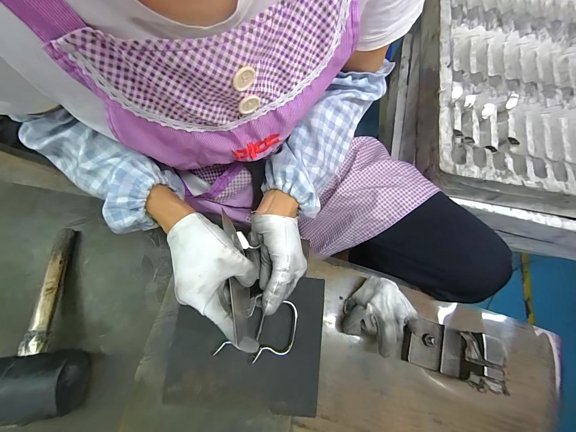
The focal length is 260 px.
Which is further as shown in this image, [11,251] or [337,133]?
[11,251]

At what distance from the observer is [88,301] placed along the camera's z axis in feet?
1.238

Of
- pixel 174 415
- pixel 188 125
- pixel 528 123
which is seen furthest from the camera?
pixel 528 123

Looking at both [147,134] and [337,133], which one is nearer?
[147,134]

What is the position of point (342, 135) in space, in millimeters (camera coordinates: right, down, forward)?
(76, -113, 366)

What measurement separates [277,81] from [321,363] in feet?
1.176

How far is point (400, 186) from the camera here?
0.401 m

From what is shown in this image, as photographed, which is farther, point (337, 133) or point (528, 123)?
point (528, 123)

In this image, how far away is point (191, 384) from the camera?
34.9 centimetres

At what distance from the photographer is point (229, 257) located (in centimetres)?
25.5

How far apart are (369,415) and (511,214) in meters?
0.455

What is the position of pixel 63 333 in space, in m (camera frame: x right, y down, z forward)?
(-0.317, 0.166, 0.372)

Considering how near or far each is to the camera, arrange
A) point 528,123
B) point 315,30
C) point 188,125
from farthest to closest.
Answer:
point 528,123
point 188,125
point 315,30

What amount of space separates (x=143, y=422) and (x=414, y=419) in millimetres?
361

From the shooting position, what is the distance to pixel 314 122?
333 millimetres

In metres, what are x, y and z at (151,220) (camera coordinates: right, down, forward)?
(-0.157, 0.005, 0.301)

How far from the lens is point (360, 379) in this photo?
1.216 feet

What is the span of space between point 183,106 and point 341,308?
337 mm

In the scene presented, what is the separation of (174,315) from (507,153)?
0.601 metres

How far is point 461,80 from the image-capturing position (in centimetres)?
49.2

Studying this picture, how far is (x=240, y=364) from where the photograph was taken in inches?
13.87

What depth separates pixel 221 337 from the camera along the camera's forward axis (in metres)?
0.360

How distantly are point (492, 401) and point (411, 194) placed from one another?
31.0cm
